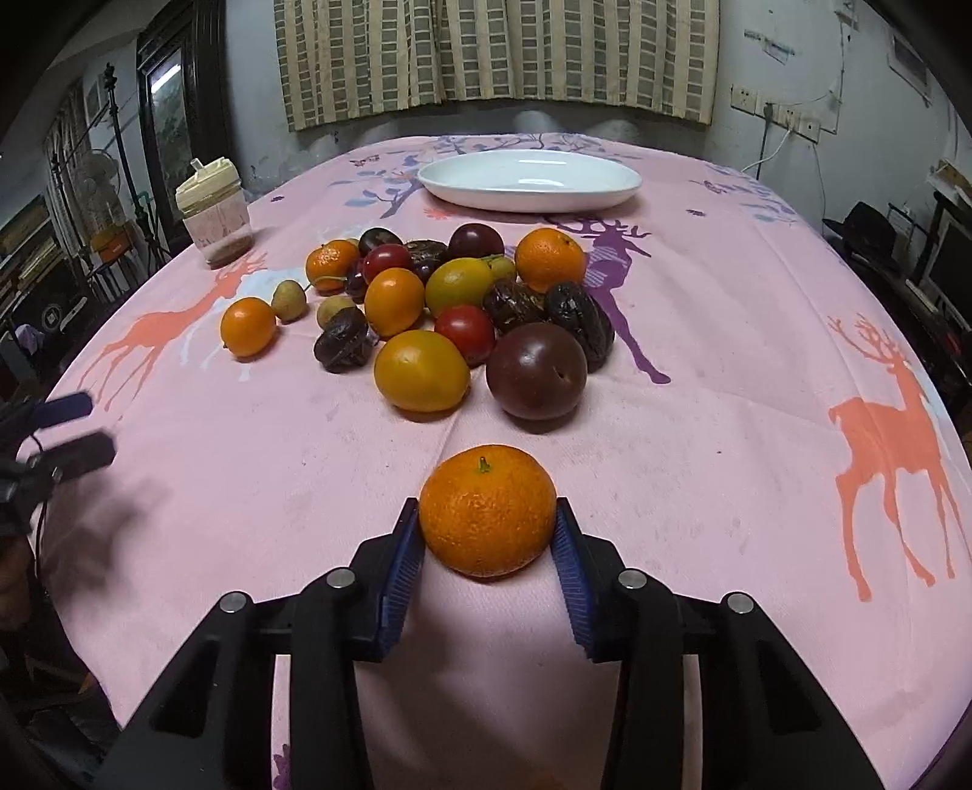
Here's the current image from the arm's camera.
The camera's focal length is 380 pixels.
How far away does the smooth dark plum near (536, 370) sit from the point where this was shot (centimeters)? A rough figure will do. 14
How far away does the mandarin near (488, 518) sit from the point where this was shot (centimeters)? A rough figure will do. 10
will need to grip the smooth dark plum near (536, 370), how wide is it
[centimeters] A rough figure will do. 4
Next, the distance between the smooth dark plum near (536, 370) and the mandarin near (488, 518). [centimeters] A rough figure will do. 6
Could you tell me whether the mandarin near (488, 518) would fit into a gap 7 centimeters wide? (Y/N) Y
